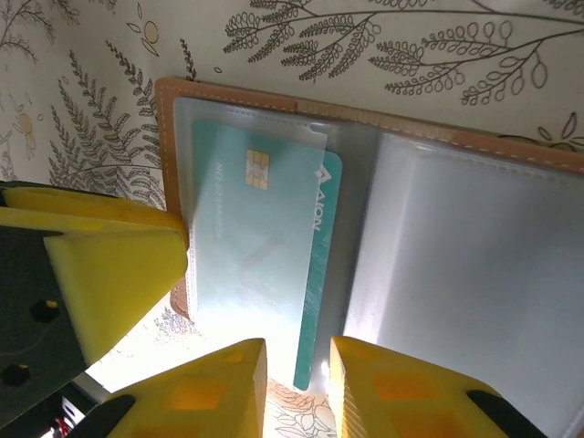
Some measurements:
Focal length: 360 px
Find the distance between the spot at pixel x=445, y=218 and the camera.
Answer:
8 cm
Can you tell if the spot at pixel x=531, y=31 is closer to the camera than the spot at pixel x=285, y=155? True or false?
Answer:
true
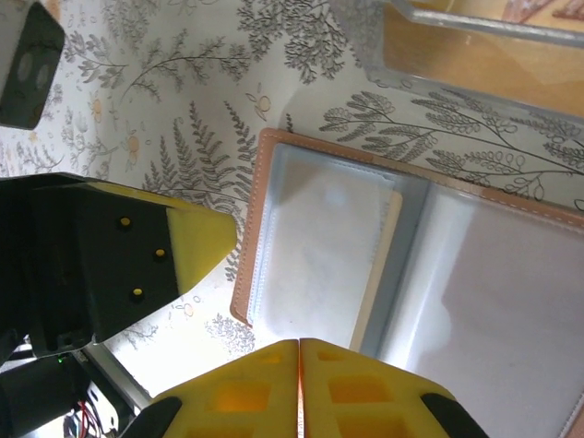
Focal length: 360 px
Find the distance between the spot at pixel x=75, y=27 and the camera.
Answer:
28 cm
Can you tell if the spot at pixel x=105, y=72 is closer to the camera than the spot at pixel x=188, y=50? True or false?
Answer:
false
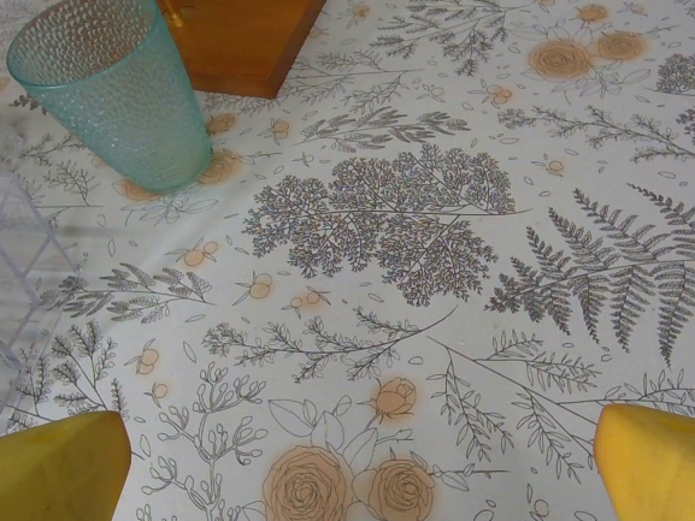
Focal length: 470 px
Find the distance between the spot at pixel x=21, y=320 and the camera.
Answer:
27 cm
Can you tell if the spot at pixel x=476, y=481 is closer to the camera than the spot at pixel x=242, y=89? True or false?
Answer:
true
